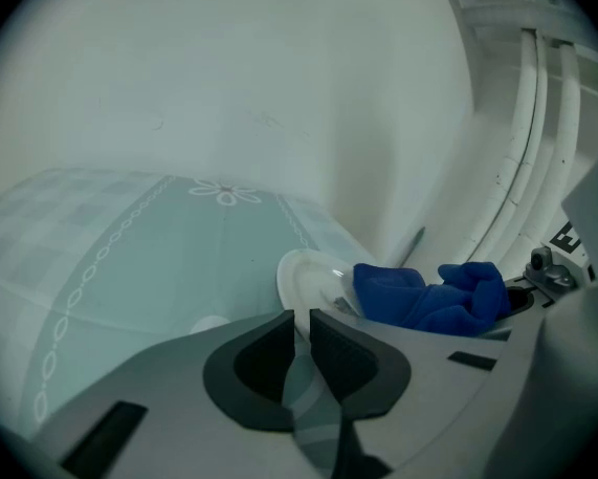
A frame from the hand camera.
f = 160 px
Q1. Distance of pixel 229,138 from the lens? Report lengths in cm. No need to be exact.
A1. About 30 cm from the camera.

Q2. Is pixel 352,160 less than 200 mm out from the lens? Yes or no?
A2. No.

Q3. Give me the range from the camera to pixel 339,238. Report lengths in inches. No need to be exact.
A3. It's 13 in away.

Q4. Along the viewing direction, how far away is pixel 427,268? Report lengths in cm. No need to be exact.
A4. It's roughly 78 cm from the lens.

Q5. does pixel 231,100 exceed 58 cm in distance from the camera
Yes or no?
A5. No.

